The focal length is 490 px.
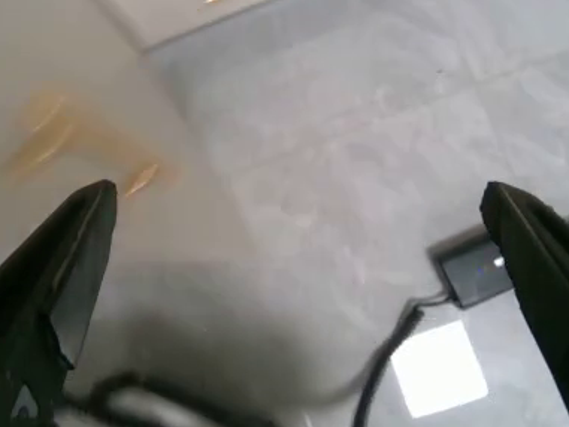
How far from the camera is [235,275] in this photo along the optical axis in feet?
2.734

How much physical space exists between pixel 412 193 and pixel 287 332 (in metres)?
0.313

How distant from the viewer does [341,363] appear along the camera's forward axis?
81.8 cm

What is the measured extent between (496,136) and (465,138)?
0.049 metres

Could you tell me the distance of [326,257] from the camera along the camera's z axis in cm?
82.5

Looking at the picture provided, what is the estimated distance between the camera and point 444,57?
32.66 inches

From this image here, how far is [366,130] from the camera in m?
0.832

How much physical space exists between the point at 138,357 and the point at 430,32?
0.753m

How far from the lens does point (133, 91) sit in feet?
2.830

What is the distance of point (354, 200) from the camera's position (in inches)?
32.52

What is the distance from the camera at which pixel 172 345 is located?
835 millimetres

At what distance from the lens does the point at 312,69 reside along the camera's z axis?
0.848m

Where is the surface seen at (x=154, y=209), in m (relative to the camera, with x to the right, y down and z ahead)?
(-0.230, -0.007, 0.855)

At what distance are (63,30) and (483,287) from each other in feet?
2.365

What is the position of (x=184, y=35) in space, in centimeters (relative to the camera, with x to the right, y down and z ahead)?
(-15.8, -28.3, 76.0)

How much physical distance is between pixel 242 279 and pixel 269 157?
8.48 inches

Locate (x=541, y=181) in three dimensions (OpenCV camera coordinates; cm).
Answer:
(41.2, -5.2, 79.3)

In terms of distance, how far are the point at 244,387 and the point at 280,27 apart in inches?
24.74
